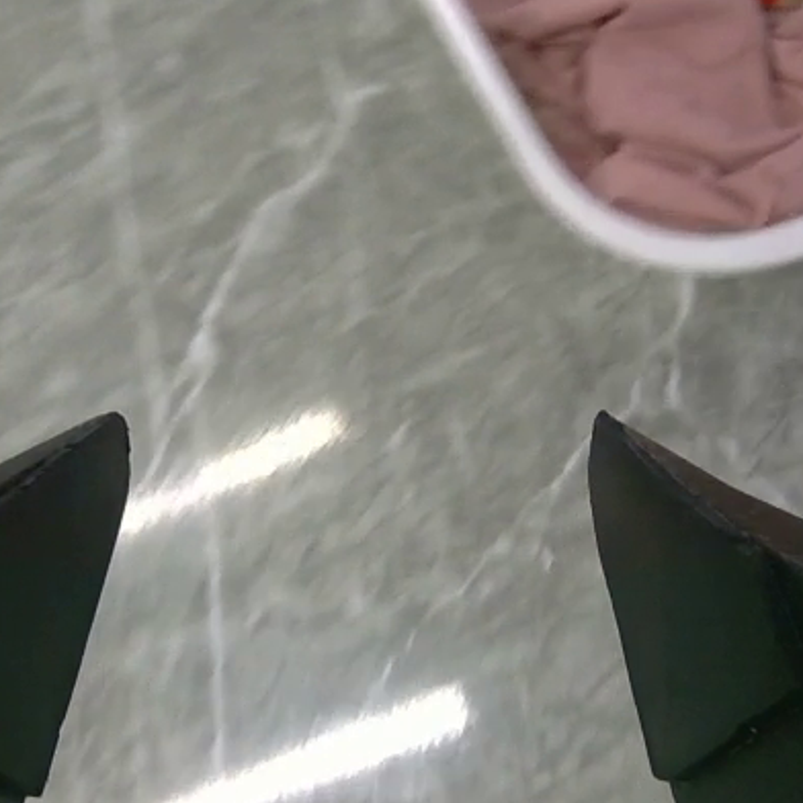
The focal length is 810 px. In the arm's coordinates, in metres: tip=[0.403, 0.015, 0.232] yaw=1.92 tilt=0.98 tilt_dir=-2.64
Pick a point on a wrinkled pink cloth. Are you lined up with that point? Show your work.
Wrinkled pink cloth: pixel (705, 109)
Where the gripper would land, going straight down: (481, 423)
Offset right in the picture ~ 0.091 m
Offset up in the picture ~ 0.117 m
Picture right, in the arm's axes = (cos(yaw), sin(yaw)) = (cos(1.92), sin(1.92)) = (-0.342, 0.940)
Picture up, in the arm's axes = (-sin(yaw), cos(yaw)) = (-0.940, -0.342)
Move = offset right * picture right + offset up * picture up = 0.091 * (-0.342, 0.940) + 0.117 * (-0.940, -0.342) = (-0.141, 0.046) m
Goal = tip + move = (0.403, 0.015) + (-0.141, 0.046) = (0.262, 0.061) m
Length of the move = sqrt((-0.141)**2 + 0.046**2) = 0.148 m
Lined up (within 0.02 m)? 0.148 >= 0.02, so no
